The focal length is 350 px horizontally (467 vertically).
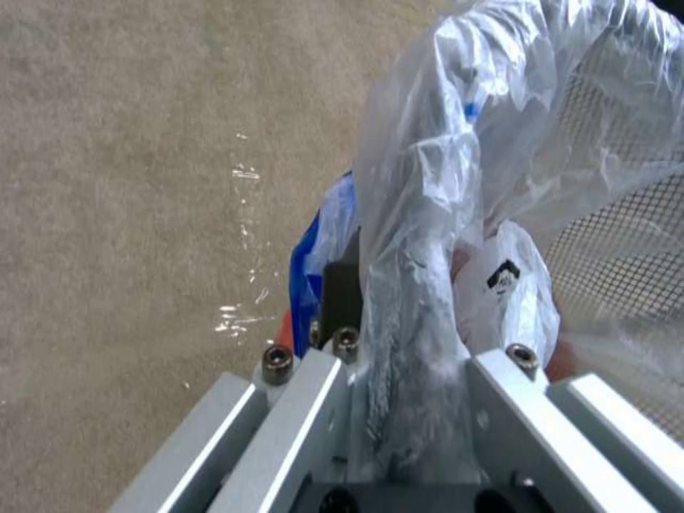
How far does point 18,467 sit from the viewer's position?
0.324 metres

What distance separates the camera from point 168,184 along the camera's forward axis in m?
0.479

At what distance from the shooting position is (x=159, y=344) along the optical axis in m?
0.408

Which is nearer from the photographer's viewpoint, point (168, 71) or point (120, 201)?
point (120, 201)

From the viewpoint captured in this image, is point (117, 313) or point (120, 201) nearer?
point (117, 313)

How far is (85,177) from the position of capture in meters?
0.437

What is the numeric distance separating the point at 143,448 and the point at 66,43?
17.17 inches

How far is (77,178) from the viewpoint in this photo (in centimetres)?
43.2

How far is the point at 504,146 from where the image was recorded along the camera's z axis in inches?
5.61

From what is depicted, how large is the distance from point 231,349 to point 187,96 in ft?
1.021

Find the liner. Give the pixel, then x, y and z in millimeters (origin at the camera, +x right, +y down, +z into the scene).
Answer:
[428, 214], at (26, -9, 106)

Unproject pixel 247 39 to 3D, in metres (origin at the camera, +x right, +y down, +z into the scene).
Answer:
(-0.174, -0.302, 0.645)

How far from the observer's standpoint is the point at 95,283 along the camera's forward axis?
40.1cm

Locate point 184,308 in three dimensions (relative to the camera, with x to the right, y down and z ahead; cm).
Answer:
(-19.6, 5.0, 43.4)

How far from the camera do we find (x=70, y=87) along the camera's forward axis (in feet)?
1.539

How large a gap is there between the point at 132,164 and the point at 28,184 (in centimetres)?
11.0

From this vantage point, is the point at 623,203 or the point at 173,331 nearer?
the point at 623,203

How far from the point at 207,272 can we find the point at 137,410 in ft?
0.474
